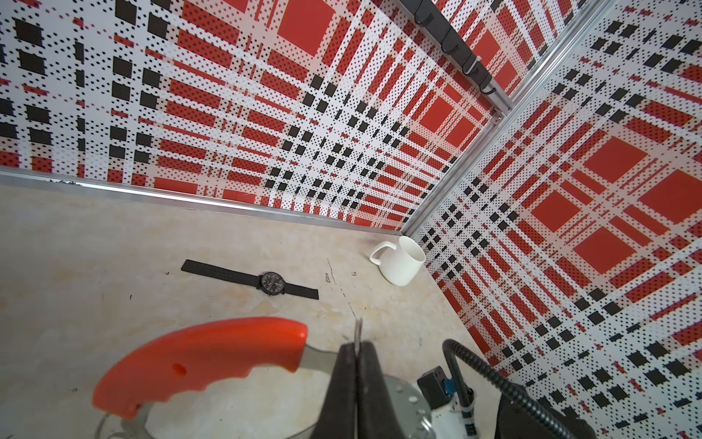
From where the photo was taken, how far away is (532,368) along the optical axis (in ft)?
1.91

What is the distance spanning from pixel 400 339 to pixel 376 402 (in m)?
0.48

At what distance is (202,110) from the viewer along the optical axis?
419 millimetres

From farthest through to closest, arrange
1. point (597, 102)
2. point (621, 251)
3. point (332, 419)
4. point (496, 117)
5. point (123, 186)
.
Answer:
point (496, 117)
point (597, 102)
point (621, 251)
point (123, 186)
point (332, 419)

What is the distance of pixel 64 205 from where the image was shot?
1.136ft

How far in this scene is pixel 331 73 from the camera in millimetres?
450

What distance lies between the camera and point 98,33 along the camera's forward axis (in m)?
0.32

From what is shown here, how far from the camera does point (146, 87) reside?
1.213 feet

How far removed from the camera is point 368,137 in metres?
0.58

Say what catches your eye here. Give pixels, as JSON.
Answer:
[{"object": "keyring", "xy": [212, 357]}]

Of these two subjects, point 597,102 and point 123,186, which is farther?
point 597,102

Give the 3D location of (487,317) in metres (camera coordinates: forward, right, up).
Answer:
(0.666, 0.373, -0.250)

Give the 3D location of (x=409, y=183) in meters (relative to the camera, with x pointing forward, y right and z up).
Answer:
(0.745, 0.178, 0.102)

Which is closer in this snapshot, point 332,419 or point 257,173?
point 332,419

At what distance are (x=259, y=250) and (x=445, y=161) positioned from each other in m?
0.57

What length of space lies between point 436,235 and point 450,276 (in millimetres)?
128

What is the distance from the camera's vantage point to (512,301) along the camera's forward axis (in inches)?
24.56

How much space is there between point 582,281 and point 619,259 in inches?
2.94
